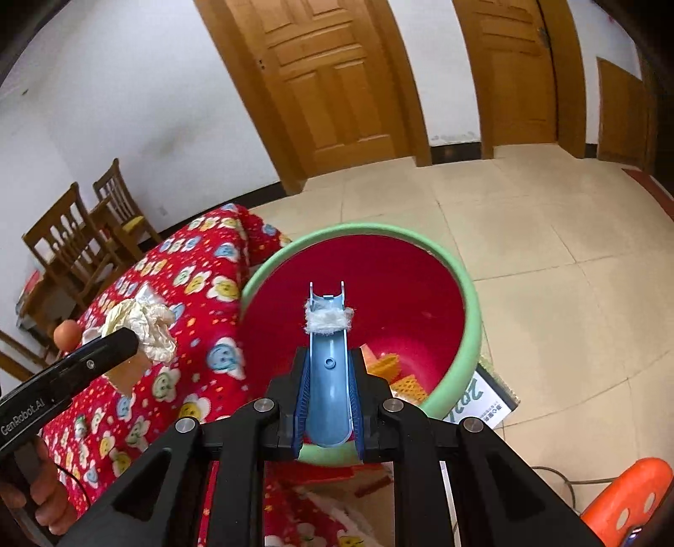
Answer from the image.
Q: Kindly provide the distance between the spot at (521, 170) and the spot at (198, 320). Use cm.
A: 171.6
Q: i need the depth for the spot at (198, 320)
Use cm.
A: 22.5
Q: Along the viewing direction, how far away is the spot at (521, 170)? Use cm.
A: 112.8
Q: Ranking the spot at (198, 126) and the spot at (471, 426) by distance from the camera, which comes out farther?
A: spot at (198, 126)
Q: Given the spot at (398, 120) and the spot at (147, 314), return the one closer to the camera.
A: spot at (147, 314)
